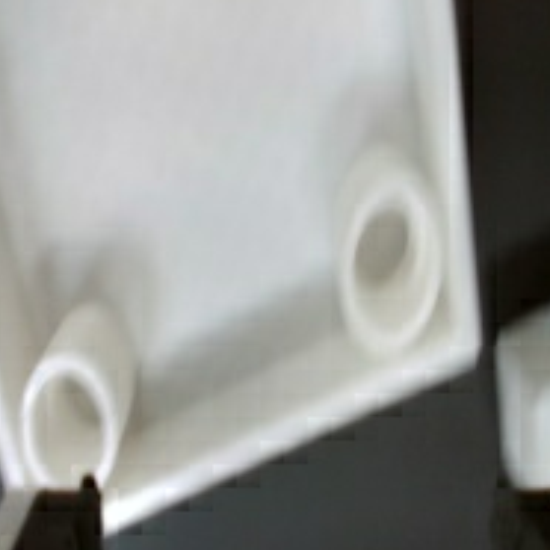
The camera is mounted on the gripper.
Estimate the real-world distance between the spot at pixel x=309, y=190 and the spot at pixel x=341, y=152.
1.5 centimeters.
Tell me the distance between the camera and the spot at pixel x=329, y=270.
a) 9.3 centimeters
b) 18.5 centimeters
b
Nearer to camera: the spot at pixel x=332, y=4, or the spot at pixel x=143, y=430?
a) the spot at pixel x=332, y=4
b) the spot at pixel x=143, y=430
a
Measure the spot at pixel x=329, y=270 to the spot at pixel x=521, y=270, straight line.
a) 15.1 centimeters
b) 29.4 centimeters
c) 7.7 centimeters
c
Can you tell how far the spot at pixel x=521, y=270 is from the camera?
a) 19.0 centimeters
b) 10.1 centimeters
a
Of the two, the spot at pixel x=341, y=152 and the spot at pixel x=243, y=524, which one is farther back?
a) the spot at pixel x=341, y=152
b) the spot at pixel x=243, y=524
b
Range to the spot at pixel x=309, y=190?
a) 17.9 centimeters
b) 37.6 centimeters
a
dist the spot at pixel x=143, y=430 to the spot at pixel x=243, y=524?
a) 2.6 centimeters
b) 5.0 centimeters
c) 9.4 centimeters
b
